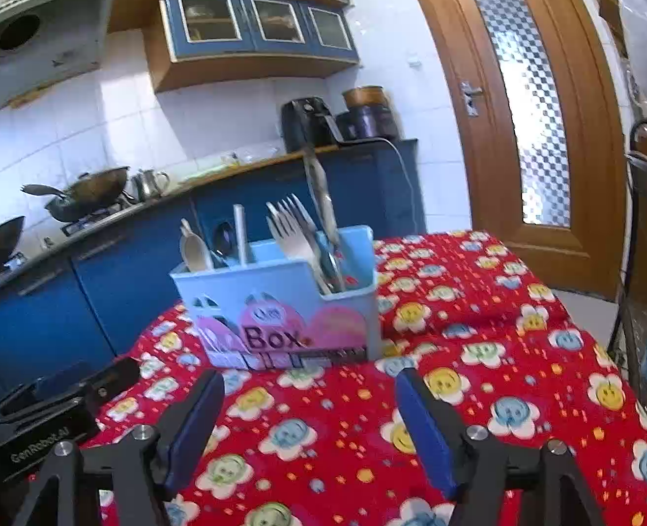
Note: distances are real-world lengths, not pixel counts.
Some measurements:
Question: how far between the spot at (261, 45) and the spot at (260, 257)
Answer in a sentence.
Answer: That's roughly 1243 mm.

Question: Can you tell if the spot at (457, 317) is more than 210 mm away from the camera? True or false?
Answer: true

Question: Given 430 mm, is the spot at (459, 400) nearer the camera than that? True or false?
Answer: true

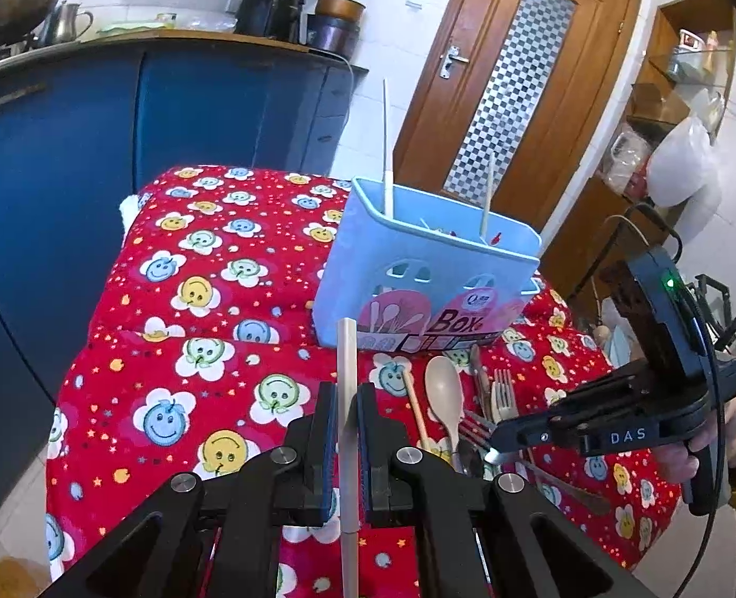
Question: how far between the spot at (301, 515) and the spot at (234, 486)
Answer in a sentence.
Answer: That's roughly 17 mm.

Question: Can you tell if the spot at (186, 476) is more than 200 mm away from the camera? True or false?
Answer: false

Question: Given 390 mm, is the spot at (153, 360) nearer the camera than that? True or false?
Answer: true

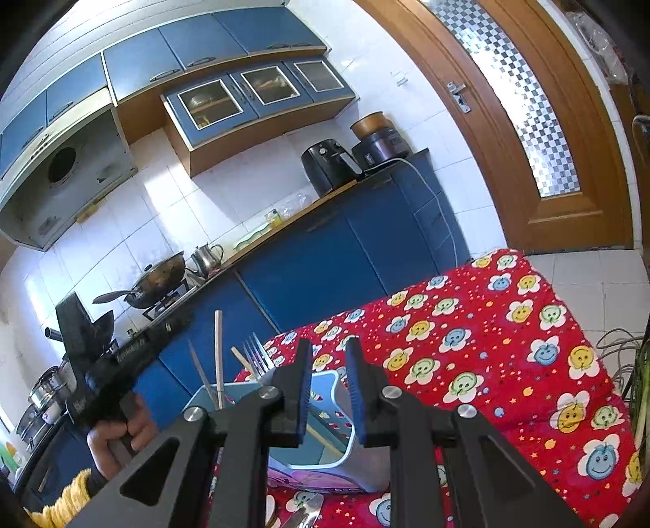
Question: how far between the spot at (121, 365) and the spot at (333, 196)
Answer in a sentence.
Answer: That's roughly 876 mm.

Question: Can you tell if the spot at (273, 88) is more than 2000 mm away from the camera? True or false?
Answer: false

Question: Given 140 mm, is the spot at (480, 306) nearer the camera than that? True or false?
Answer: false

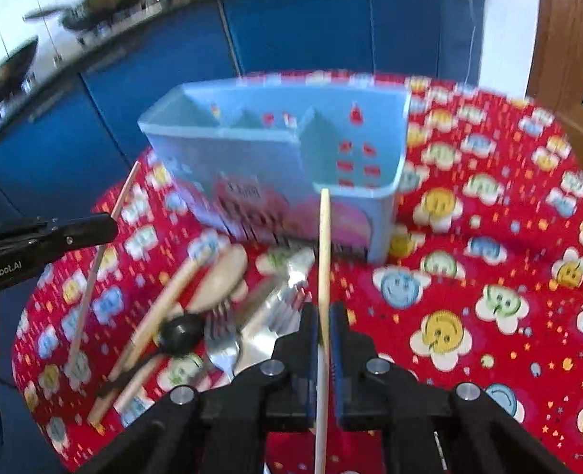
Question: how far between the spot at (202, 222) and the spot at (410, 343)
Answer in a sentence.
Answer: That's roughly 207 mm.

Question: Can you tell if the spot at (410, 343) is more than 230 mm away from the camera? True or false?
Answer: false

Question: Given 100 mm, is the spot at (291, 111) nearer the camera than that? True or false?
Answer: false

